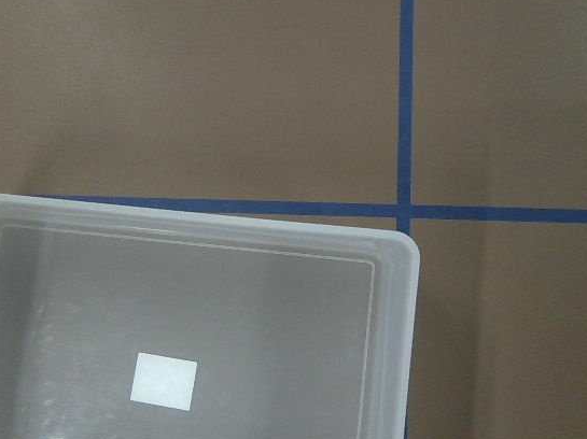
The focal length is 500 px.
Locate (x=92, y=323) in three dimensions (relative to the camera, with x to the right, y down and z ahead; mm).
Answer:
(-152, 78, 382)

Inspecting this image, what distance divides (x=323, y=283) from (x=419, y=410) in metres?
0.113

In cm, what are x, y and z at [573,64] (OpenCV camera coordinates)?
(20.9, -11.7, 36.7)

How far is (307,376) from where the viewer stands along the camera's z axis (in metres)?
0.365

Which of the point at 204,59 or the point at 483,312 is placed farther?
the point at 204,59

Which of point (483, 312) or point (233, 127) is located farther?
point (233, 127)

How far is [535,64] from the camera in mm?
370

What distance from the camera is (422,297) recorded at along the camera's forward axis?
0.363 meters

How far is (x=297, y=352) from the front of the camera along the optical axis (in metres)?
0.367

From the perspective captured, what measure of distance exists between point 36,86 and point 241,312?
0.801 ft

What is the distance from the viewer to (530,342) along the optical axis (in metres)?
0.354

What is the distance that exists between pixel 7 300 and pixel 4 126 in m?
0.138

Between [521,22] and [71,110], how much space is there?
0.355m

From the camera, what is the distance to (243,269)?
0.376 m

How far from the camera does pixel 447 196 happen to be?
36.8 centimetres

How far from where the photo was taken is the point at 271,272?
0.374 metres

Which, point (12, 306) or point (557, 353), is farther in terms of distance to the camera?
point (12, 306)
